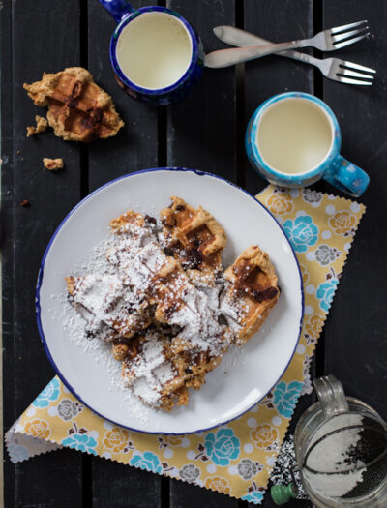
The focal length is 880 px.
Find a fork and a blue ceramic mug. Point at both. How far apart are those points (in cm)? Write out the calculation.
Fork: pixel (316, 41), depth ≈ 84.7 cm
Blue ceramic mug: pixel (300, 144), depth ≈ 82.1 cm
Difference across the image ≈ 10.5 cm
Depth difference = 84.7 - 82.1 = 2.6 cm
Total distance = √(difference across the image² + depth difference²) = √(10.5² + 2.6²) = 10.8 cm
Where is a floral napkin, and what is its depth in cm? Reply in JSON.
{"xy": [244, 435], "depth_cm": 85.5}
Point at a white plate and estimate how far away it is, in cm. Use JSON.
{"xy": [236, 364], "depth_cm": 83.5}
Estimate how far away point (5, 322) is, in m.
0.873
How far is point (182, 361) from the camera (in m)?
0.809
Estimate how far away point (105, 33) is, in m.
0.858
